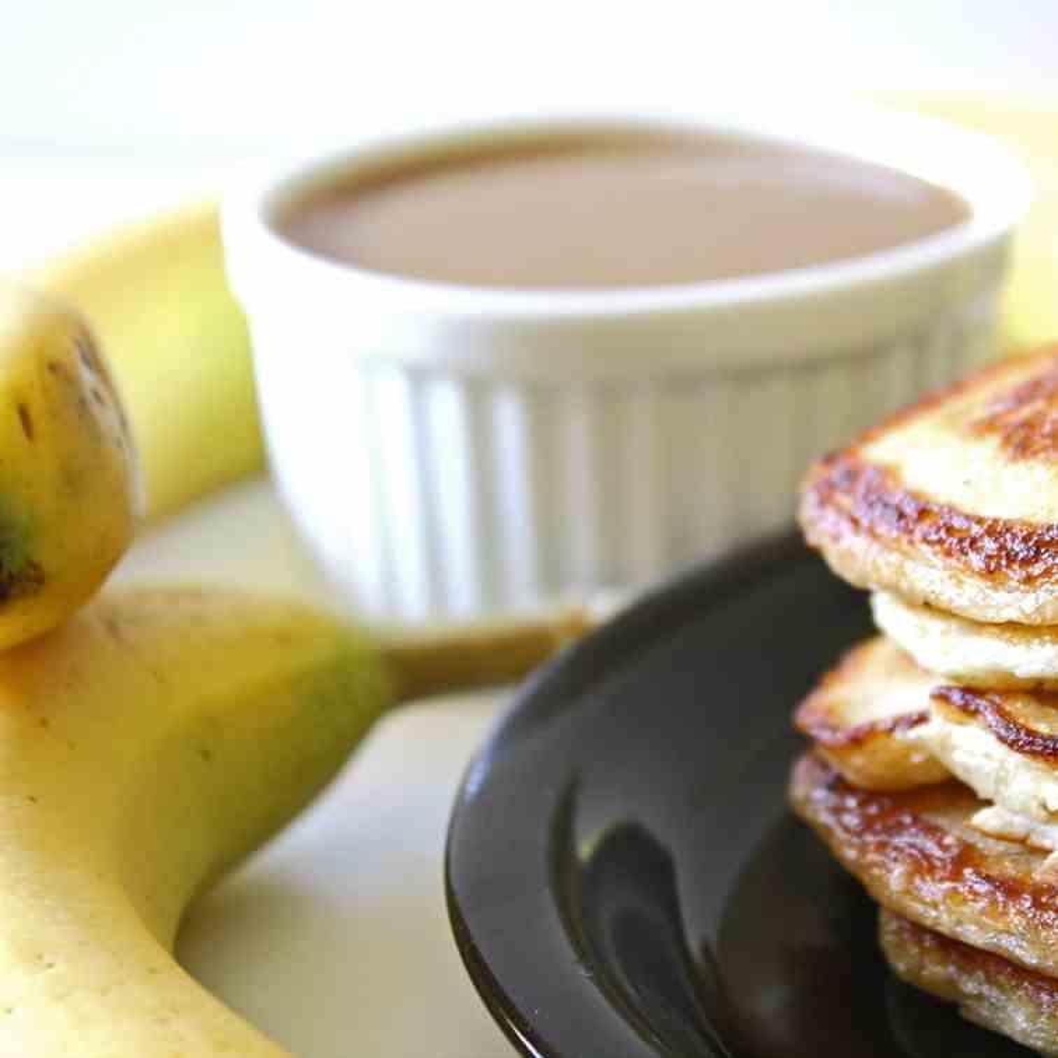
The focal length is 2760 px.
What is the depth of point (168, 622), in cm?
27.2
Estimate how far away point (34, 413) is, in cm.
24.9
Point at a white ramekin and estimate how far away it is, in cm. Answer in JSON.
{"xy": [594, 379], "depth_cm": 30.4}
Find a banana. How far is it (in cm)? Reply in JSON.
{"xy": [171, 349], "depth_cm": 34.3}
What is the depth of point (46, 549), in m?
0.249
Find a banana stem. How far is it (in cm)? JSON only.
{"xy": [477, 652], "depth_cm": 29.8}
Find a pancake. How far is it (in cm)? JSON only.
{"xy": [872, 718], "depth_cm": 25.2}
